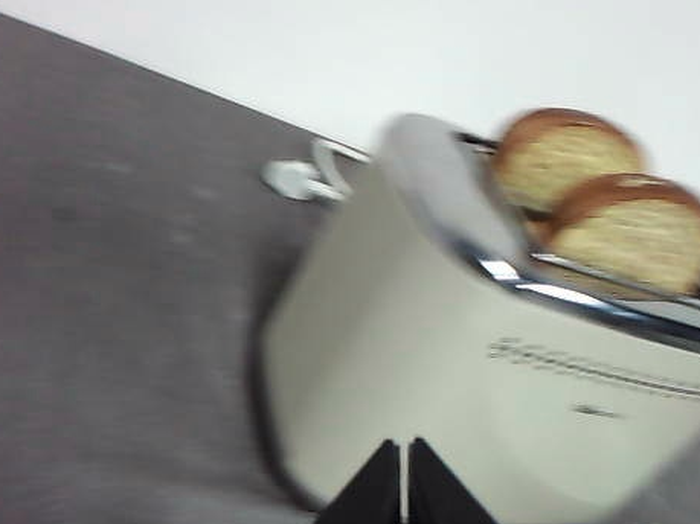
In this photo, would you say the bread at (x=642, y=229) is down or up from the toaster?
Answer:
up
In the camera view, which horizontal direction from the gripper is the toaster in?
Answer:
right
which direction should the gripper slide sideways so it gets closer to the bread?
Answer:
right
